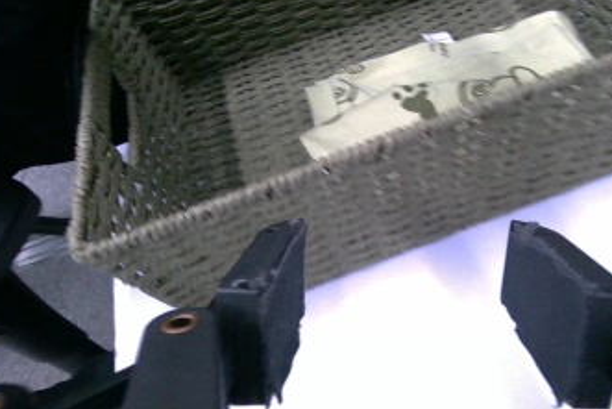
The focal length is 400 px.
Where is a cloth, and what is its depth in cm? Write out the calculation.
Location: (437, 74)
Edge pixels: (313, 116), (572, 26)
Apparent size = √((572 − 313)² + (116 − 26)²) = 274 px
Real size ≈ 23.1 cm
Depth = focal length × real size / apparent size = 400 × 23.1 / 274 = 33.7 cm
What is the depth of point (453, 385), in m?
0.234
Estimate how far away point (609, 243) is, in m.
0.261
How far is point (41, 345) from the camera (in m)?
0.430
